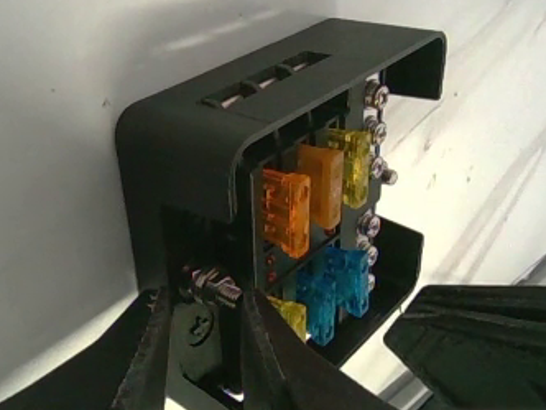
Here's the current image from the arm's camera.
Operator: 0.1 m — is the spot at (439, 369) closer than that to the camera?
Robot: no
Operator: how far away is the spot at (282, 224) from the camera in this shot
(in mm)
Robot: ~143 mm
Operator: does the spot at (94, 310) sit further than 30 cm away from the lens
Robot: no
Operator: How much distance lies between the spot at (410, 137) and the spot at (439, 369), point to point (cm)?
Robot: ~12.2 cm
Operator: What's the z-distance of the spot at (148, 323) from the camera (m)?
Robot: ~0.130 m
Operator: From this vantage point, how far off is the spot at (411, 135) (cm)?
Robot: ~25.9 cm
